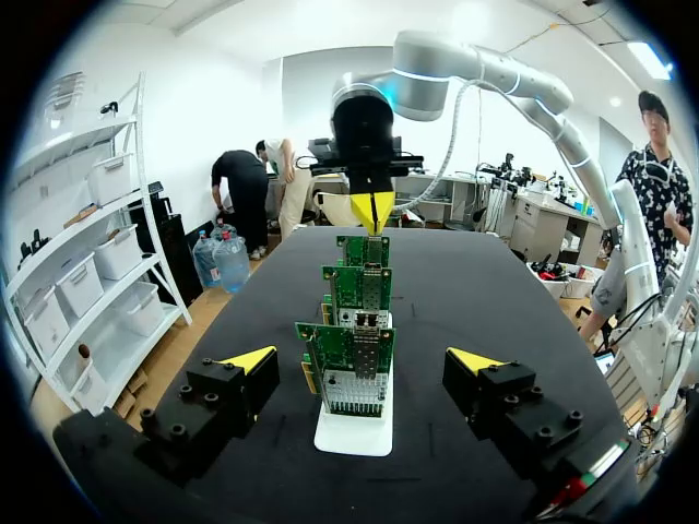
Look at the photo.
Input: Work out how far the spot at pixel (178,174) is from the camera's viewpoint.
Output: Close to 60.6 inches.
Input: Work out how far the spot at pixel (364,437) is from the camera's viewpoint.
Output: Close to 7.5 inches.
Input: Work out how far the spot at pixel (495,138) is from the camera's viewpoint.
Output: Close to 91.3 inches.
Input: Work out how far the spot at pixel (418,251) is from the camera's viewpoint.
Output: Close to 23.1 inches.
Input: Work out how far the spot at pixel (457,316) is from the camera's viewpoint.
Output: Close to 14.4 inches.
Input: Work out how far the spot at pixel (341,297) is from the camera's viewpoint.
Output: Close to 8.9 inches.
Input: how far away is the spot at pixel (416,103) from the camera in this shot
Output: About 12.0 inches.
